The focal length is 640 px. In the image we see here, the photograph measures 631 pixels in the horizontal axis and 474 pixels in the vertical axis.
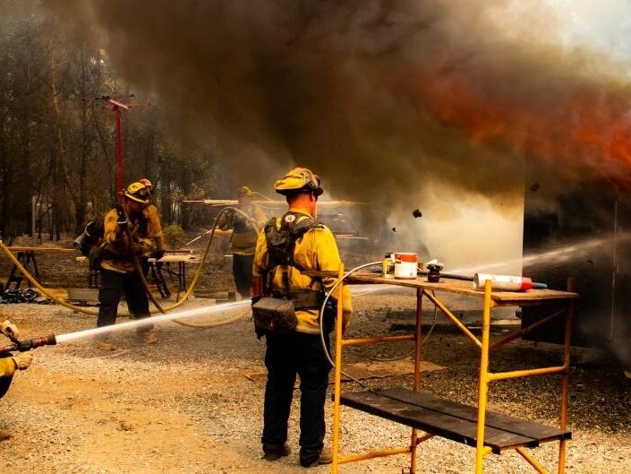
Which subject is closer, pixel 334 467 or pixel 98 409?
pixel 334 467

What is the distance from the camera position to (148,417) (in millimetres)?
4881

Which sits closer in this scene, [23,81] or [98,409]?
[98,409]

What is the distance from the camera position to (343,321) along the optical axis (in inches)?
144

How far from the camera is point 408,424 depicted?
3034 millimetres

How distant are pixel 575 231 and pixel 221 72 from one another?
195 inches

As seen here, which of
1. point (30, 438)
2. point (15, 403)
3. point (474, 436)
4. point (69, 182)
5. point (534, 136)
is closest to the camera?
point (474, 436)

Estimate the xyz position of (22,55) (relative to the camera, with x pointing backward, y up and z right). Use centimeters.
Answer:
(-2198, 614, -988)

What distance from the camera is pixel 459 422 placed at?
296 cm

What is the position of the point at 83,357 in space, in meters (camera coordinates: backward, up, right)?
(-6.92, -1.28, -2.47)

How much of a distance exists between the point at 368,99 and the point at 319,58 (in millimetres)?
809

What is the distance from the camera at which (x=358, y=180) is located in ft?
32.4

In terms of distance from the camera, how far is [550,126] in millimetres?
6611

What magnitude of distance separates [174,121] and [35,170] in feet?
45.7

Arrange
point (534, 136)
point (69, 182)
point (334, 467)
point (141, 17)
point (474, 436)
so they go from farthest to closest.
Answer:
point (69, 182), point (141, 17), point (534, 136), point (334, 467), point (474, 436)

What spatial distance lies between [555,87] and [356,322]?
437 centimetres

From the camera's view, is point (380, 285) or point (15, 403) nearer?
point (380, 285)

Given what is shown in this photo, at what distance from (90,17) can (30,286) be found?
6.01 m

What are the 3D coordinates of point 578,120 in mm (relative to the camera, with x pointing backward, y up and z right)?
(-6283, 1146, 2592)

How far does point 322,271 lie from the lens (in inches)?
148

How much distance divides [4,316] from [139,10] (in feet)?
16.0

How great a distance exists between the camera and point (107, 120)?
25.5m

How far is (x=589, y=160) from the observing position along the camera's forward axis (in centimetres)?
635
